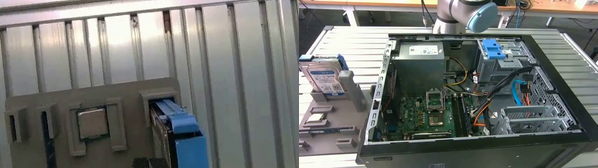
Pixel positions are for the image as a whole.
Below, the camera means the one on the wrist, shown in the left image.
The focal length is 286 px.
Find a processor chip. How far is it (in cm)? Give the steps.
Position in the image: (92, 123)
Edges: (91, 108), (94, 137)
Apparent span = sqrt((94 - 91)^2 + (137 - 108)^2) = 29 px
Real span: about 3.4 cm
Depth = focal length * real span / apparent span = 286 * 3.4 / 29 = 33.5 cm
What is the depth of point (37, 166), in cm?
33.2
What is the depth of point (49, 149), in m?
0.314
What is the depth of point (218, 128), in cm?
34.5
